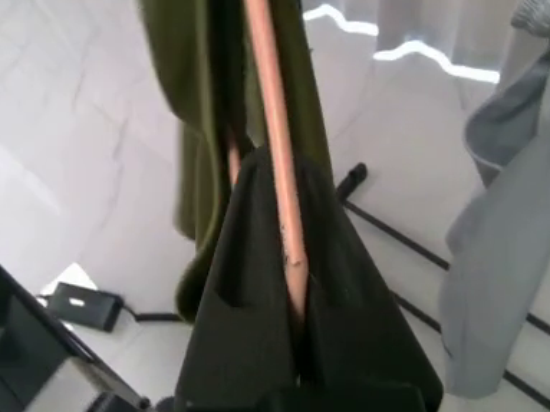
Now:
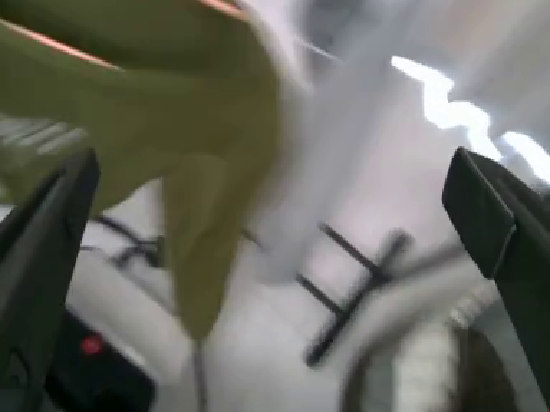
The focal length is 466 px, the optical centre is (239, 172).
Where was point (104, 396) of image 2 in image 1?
out of view
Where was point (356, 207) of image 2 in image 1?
out of view
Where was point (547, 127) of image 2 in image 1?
out of view
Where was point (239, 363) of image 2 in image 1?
out of view
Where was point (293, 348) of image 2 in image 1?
out of view
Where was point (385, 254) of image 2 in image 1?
out of view
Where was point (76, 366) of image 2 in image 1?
out of view
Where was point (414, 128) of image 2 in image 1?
out of view
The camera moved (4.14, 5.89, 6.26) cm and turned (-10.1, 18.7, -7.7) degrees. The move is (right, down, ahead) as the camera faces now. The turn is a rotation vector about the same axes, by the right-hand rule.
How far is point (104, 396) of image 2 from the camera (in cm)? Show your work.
Same point in image 1: out of view, so can't triangulate
Estimated depth ≈ 76.3 cm
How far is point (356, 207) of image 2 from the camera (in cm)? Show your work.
Same point in image 1: out of view, so can't triangulate
Estimated depth ≈ 122.8 cm
